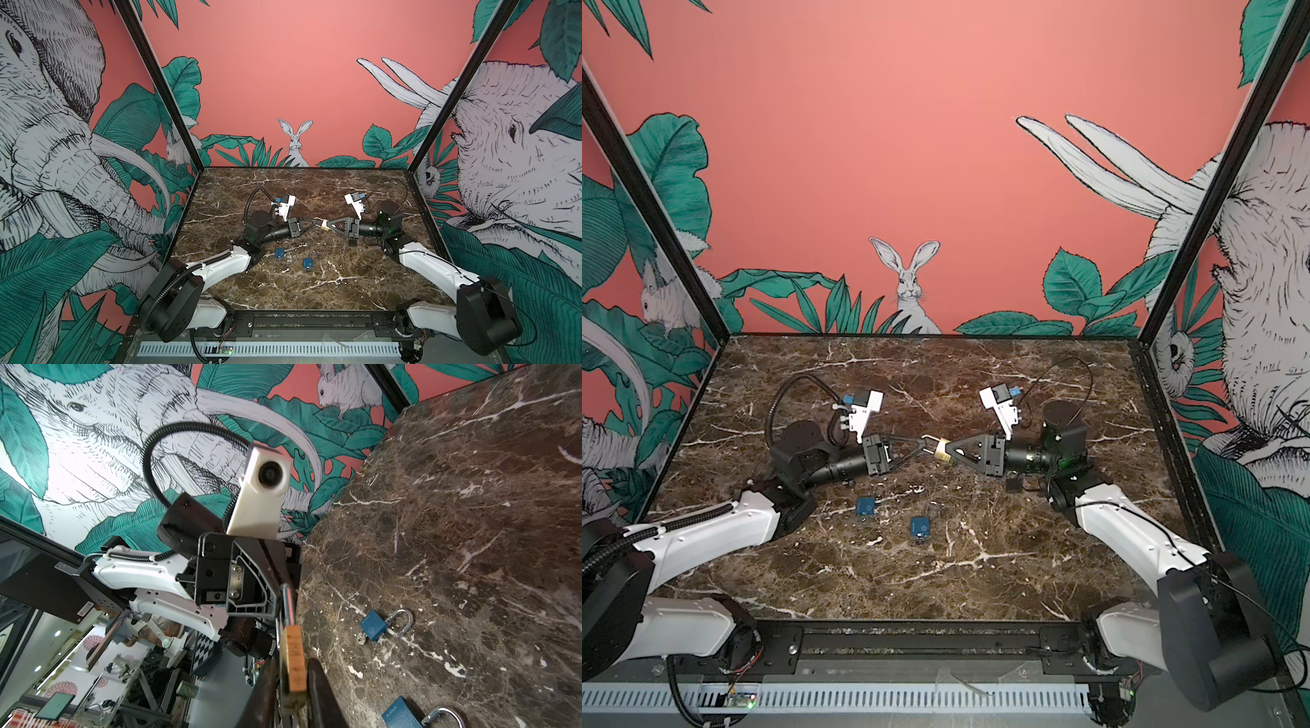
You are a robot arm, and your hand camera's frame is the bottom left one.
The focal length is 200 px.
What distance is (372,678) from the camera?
30.1 cm

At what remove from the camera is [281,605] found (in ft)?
0.411

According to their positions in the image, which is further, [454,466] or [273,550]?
[454,466]

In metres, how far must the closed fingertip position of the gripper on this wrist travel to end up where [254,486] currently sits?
0.133

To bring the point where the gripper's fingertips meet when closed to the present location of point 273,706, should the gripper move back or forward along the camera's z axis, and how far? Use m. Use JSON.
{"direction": "back", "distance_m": 0.026}

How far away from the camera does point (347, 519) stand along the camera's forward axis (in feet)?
1.907

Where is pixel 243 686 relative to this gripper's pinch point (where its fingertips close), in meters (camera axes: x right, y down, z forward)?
(-0.122, 0.289, 0.461)

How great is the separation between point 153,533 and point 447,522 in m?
0.793

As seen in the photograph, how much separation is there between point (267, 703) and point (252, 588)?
11.3 cm

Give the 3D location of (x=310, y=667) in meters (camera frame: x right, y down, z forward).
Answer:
(0.009, 0.042, 0.080)

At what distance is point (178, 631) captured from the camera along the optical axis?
1.296 metres

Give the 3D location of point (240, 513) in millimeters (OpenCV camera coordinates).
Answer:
(-44, -34, 188)

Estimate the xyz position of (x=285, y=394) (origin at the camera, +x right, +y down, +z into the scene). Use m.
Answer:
(-0.008, -0.449, 0.617)

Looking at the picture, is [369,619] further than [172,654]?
No

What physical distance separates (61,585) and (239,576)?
3.060 ft

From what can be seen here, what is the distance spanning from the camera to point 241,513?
18.8 cm

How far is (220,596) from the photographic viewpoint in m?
0.200

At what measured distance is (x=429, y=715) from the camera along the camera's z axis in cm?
22.3

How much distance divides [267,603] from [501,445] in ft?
1.471

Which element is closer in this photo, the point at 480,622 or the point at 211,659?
the point at 480,622

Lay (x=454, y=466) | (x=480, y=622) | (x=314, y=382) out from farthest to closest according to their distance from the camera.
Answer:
(x=314, y=382) > (x=454, y=466) > (x=480, y=622)

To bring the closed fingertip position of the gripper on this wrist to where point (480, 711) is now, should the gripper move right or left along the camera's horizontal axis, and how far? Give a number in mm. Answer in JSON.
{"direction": "right", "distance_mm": 192}

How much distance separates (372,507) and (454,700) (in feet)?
1.288

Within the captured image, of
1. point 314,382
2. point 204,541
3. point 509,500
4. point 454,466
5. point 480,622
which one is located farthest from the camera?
point 314,382

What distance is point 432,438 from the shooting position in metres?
0.471

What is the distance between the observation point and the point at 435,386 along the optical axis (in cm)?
55.2

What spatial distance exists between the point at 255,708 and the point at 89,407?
807 millimetres
